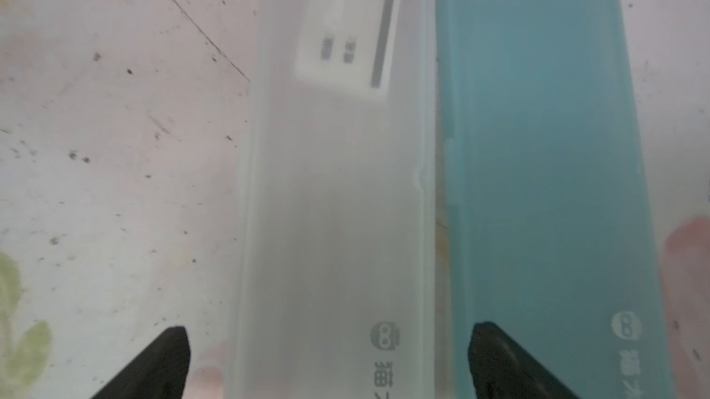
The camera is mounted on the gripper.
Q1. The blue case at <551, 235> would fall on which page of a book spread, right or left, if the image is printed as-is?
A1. right

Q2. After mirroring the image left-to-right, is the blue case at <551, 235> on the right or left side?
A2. left

